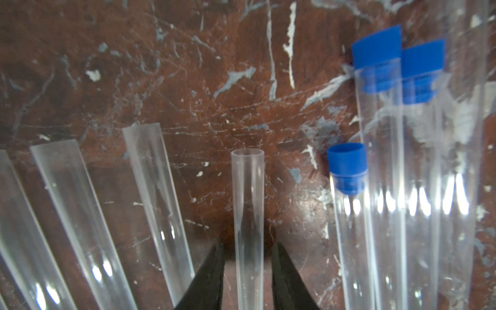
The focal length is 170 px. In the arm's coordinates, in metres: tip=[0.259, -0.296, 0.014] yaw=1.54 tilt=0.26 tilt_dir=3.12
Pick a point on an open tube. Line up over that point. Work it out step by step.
Open tube: pixel (248, 201)
Where the gripper would land: (247, 248)
Offset right in the image ≈ 0.000 m
Offset up in the image ≈ 0.028 m
Image right, in the arm's axes = (cos(yaw), sin(yaw)) = (cos(1.54), sin(1.54)) = (0.031, 1.000)
Image up, in the arm's axes = (-sin(yaw), cos(yaw)) = (-1.000, 0.031)
Move = offset right × image right + offset up × image up = 0.000 × (0.031, 1.000) + 0.028 × (-1.000, 0.031) = (-0.028, 0.001) m
New position = tip + move = (0.259, -0.296) + (-0.028, 0.001) = (0.231, -0.295) m
Length of the move = √((-0.028)² + 0.001²) = 0.028 m
Lined up before moving (within 0.02 m)? 0.028 ≥ 0.02, so no
